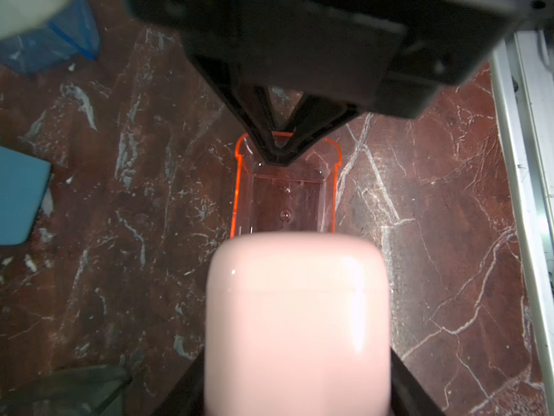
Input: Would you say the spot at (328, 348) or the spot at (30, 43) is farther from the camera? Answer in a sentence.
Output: The spot at (30, 43) sits farther back.
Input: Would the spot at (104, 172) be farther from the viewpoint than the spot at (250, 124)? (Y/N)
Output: Y
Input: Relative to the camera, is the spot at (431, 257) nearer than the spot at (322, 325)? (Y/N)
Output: N
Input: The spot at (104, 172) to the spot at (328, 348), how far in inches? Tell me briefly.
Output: Close to 6.7 in.
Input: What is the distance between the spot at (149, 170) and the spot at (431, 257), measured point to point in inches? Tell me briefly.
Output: Around 7.5 in.
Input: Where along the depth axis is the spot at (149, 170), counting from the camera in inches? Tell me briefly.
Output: About 6.3 in.
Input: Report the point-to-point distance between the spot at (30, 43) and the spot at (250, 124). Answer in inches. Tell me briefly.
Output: Somewhere around 6.2 in.
